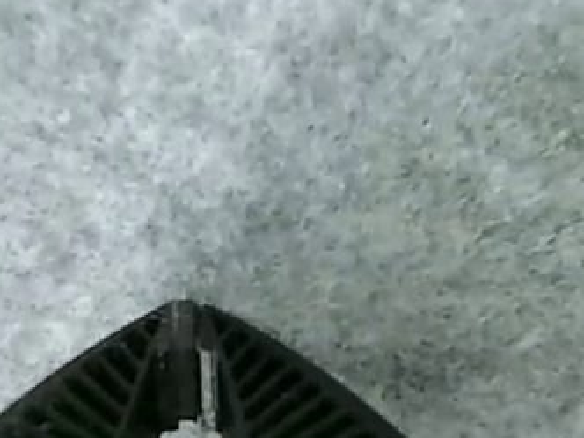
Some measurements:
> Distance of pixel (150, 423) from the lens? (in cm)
10.7 cm.
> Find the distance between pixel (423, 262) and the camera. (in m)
0.120 m.
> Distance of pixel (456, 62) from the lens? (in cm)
11.2 cm.
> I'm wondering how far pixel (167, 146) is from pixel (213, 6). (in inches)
0.8 in.
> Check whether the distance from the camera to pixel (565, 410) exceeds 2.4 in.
Yes.
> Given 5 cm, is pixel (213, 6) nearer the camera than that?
No.
